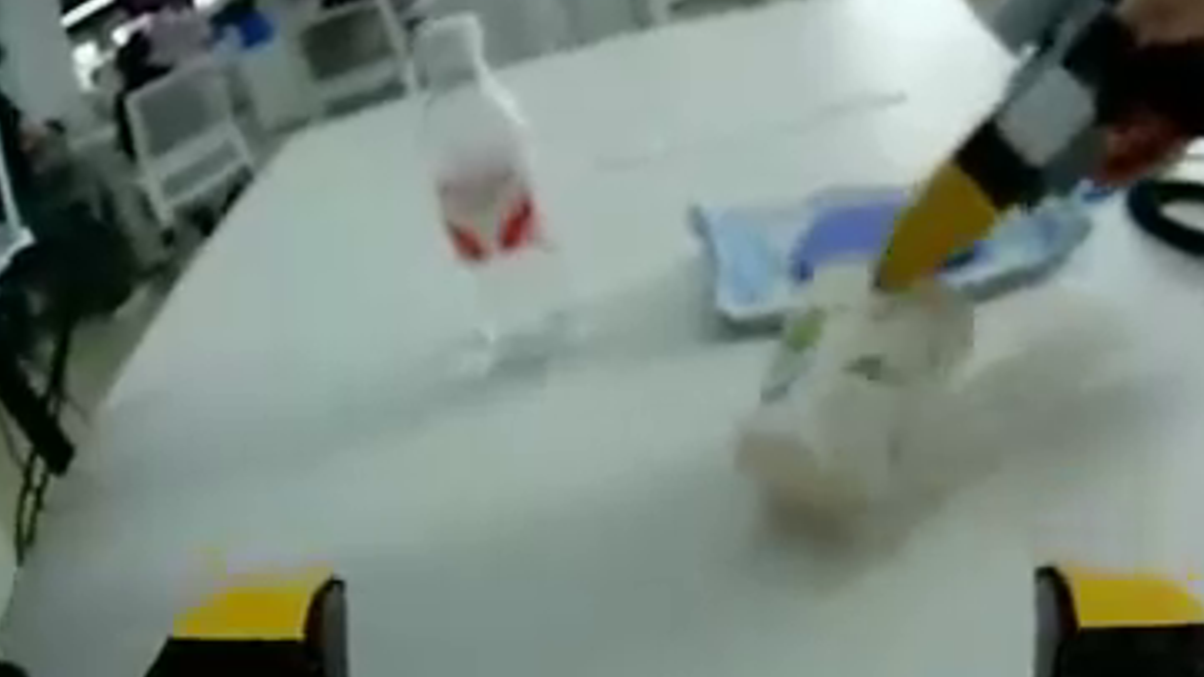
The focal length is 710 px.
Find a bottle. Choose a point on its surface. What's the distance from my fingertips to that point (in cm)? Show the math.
Where the fingertips would meet: at (656, 554), depth ≈ 12.4 cm
Bottle: at (478, 145), depth ≈ 31.7 cm
Forward = object depth - fingertip depth = 31.7 - 12.4 = 19.3 cm
Right of the fingertips ≈ -8.7 cm
Down from the fingertips ≈ -11.4 cm
Distance = √(forward² + right² + down²) = √(19.3² + (-8.7)² + (-11.4)²) = 24.0 cm
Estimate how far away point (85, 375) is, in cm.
219.4
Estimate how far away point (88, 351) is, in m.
2.371
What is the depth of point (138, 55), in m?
2.125
